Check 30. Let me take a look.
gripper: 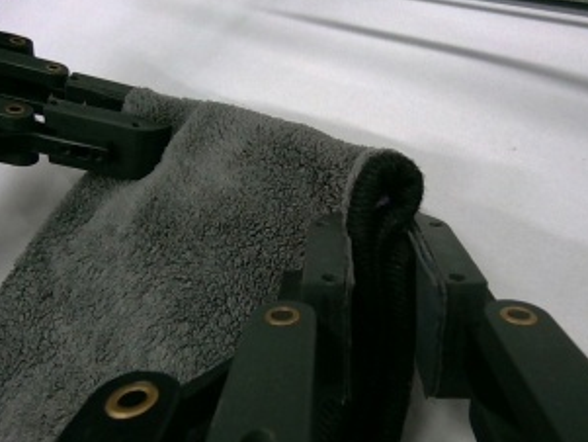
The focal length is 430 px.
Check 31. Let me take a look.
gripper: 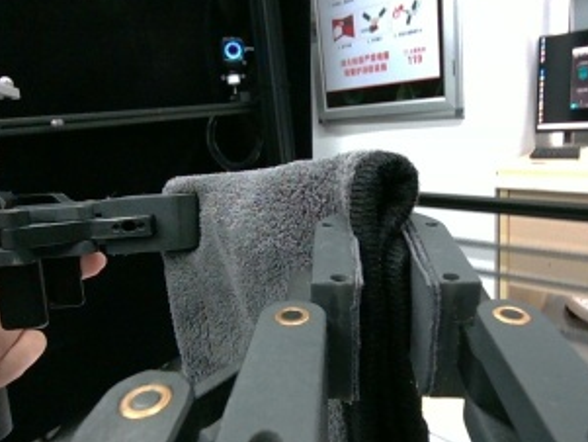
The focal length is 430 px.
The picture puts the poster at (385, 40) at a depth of 147.7 cm.
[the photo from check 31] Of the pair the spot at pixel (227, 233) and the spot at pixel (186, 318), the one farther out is the spot at pixel (186, 318).
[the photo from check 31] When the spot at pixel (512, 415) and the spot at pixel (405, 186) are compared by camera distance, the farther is the spot at pixel (405, 186).
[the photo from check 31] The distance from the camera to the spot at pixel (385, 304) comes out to 9.2 cm.
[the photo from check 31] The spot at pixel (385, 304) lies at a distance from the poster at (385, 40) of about 156.5 cm.
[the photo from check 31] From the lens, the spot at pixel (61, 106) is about 120.0 cm away.
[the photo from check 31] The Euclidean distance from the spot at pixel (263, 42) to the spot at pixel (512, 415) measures 158.7 cm.
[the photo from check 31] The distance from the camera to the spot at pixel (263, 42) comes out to 149.5 cm.
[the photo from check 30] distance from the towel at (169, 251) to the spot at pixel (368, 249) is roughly 6.4 cm
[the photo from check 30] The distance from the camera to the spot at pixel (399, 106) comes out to 14.1 cm.
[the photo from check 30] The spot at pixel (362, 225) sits 9.0 cm from the camera.
